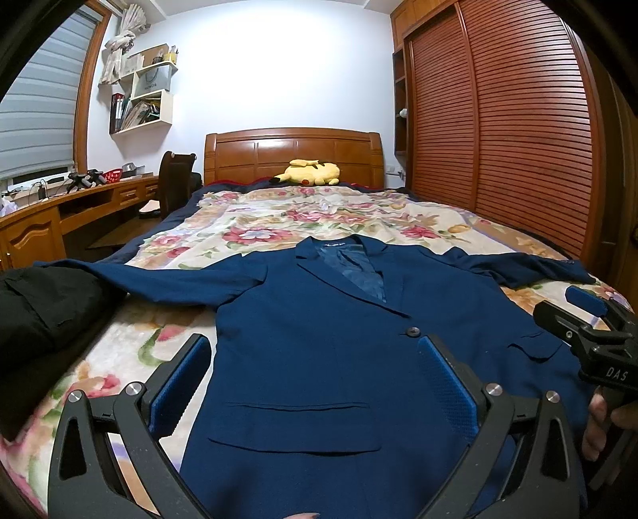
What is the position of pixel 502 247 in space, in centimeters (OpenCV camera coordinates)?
(53.5, -5.9, 53.6)

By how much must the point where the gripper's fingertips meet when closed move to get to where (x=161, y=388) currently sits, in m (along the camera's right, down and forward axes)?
(-0.051, 0.006, -0.066)

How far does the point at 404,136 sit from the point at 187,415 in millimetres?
2011

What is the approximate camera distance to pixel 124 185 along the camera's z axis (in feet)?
3.662

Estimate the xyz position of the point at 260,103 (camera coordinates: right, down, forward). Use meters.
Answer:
(-0.382, -1.240, 1.526)

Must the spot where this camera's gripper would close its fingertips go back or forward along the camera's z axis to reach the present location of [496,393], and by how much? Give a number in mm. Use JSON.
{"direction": "back", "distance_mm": 73}

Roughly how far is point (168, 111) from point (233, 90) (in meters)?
0.529

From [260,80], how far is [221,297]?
188.0cm

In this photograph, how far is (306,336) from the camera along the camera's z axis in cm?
26.2

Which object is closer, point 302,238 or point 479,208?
point 302,238

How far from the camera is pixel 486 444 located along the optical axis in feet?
0.130

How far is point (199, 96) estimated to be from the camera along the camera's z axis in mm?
1409

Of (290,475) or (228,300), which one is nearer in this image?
(290,475)

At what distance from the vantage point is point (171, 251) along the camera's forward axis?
545mm

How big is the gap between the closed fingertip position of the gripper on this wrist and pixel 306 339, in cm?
13.4

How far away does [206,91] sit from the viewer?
4.597ft

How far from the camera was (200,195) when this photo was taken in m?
1.355

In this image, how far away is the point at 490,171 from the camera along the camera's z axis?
0.795 meters

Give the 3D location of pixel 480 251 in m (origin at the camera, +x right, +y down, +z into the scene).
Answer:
(0.458, -0.047, 0.552)

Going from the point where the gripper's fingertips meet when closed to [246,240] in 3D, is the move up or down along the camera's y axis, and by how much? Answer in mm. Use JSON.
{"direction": "up", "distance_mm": 108}

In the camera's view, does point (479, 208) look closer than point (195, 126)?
Yes

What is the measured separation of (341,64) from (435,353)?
7.082 ft

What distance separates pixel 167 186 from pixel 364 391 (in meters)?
1.235

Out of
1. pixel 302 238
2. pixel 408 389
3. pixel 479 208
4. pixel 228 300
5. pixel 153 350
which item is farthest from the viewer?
pixel 479 208

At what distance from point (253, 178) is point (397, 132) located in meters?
1.196

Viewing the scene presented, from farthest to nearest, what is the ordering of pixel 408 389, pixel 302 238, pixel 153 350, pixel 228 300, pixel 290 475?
pixel 302 238 → pixel 228 300 → pixel 153 350 → pixel 408 389 → pixel 290 475

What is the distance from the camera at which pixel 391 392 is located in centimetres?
17.9
